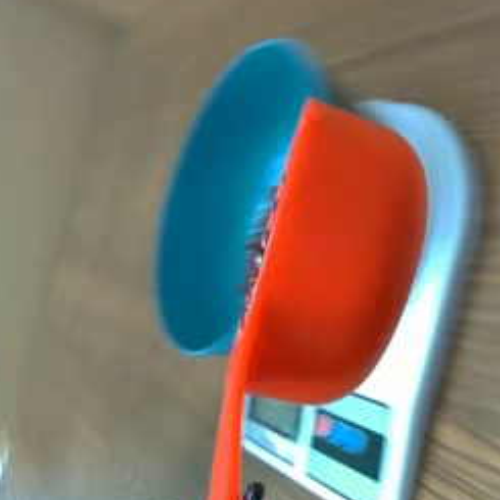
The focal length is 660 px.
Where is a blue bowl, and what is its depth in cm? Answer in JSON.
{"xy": [241, 131], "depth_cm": 40.7}
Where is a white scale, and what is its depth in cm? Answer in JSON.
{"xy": [347, 445], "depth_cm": 35.0}
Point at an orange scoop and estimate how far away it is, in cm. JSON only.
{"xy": [341, 252], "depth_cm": 13.6}
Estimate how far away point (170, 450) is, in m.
0.569
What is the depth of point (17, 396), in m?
1.086
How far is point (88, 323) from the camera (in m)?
0.859
